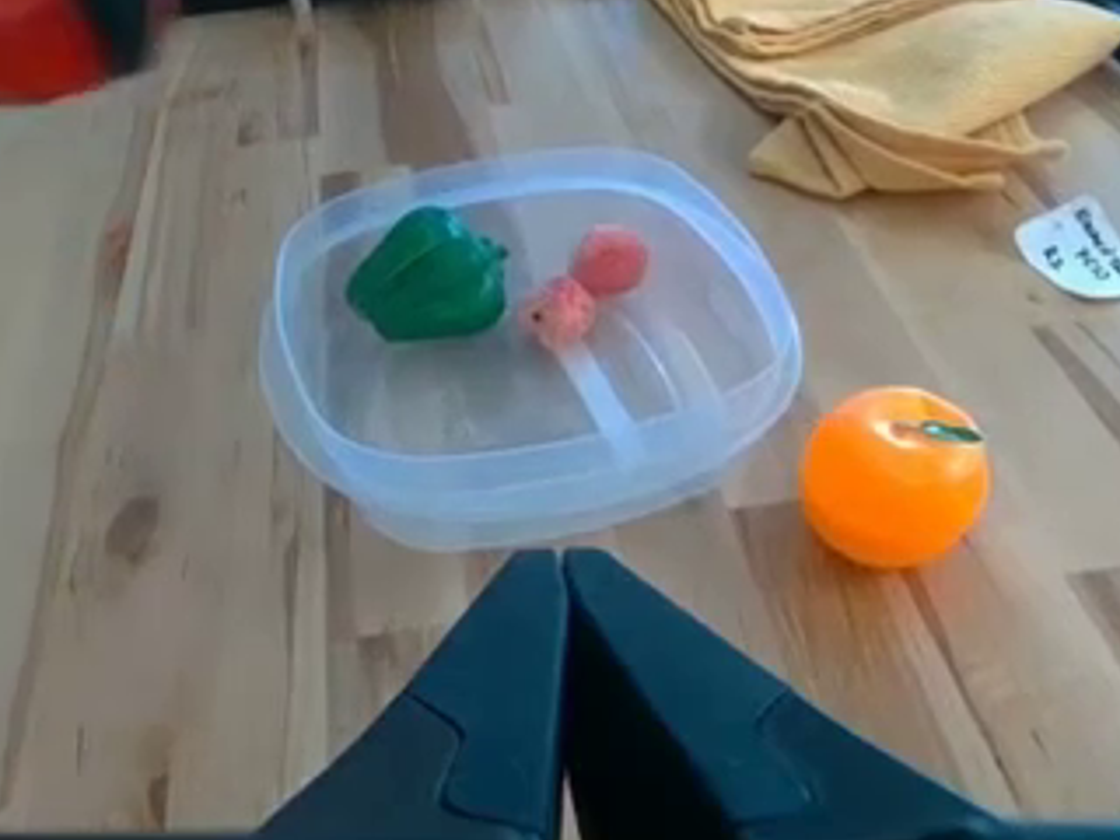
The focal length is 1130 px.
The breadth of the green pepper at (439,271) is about fifty-four millimetres.
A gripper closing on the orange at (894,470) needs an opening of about fifty-two millimetres.
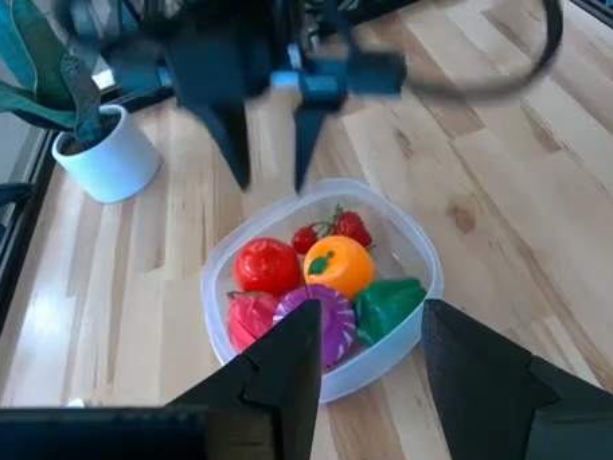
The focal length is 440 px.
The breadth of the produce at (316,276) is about fifty-three millimetres.
